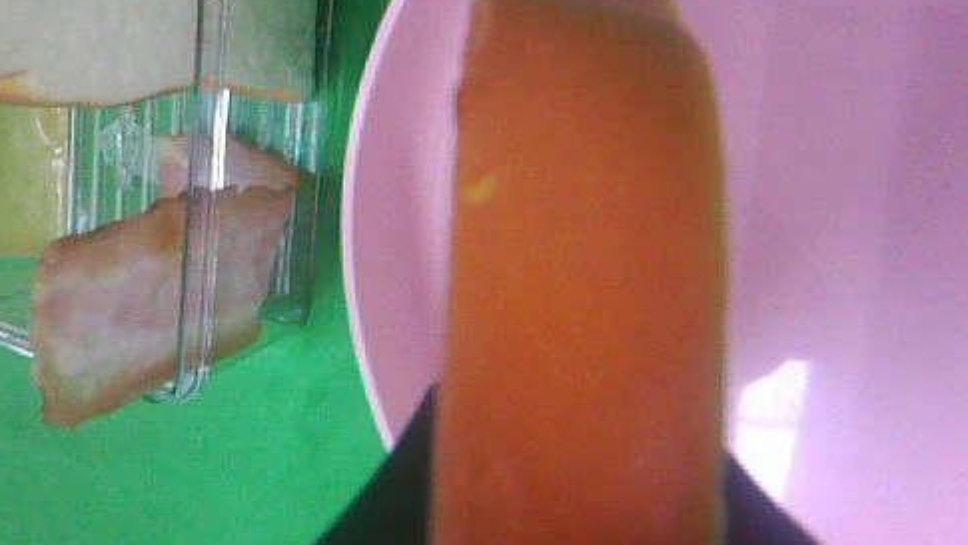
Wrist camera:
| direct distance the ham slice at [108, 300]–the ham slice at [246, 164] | 6cm |
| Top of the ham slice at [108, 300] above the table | 9cm |
